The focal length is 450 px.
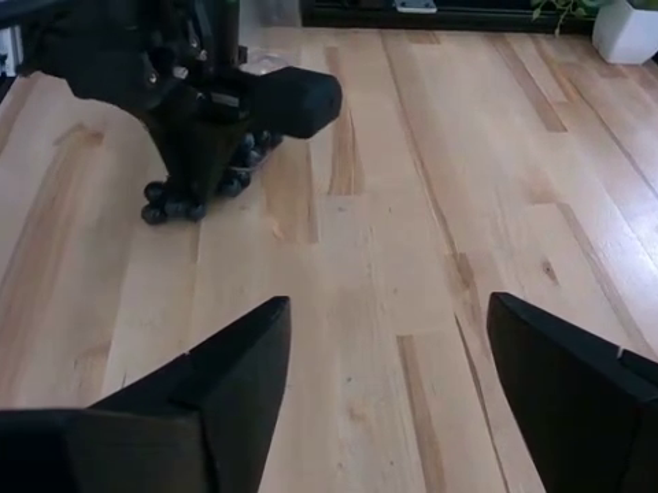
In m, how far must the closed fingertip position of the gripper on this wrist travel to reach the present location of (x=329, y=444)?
0.17

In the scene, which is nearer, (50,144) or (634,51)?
(50,144)

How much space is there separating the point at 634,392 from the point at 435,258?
0.28 metres

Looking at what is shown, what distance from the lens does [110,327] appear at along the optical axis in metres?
0.29

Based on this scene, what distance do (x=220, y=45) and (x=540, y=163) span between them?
300 millimetres

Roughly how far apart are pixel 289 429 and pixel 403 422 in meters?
0.07

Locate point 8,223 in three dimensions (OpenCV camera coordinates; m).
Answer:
(-0.230, -0.016, 0.334)

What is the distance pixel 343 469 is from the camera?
24.2cm

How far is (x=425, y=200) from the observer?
36.7 cm

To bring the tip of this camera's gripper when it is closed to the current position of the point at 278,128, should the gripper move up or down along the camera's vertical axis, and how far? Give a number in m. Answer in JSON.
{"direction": "up", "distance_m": 0.088}

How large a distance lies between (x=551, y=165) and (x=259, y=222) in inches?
10.76

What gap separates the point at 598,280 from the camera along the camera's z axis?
1.064ft

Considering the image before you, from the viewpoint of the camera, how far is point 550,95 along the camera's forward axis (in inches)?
18.65

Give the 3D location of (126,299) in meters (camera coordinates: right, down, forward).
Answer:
(-0.132, 0.034, 0.300)

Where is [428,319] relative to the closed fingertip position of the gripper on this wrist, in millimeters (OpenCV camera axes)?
(50, 32, 191)

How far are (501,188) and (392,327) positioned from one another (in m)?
0.17

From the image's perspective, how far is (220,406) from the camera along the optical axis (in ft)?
0.21

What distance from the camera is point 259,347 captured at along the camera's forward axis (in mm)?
81

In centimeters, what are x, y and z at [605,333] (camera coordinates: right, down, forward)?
(19.2, 6.0, 29.7)

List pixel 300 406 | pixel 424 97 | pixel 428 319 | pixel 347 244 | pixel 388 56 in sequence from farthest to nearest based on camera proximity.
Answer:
pixel 388 56 → pixel 424 97 → pixel 347 244 → pixel 428 319 → pixel 300 406

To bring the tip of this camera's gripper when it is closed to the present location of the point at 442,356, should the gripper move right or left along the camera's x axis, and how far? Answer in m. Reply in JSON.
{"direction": "right", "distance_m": 0.056}

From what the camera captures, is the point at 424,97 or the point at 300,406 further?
the point at 424,97

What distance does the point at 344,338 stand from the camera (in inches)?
11.36

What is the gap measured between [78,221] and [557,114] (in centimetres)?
45.6

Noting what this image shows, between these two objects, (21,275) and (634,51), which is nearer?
(21,275)

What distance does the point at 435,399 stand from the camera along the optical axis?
26.6cm

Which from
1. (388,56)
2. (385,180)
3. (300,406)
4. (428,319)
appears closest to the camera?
(300,406)
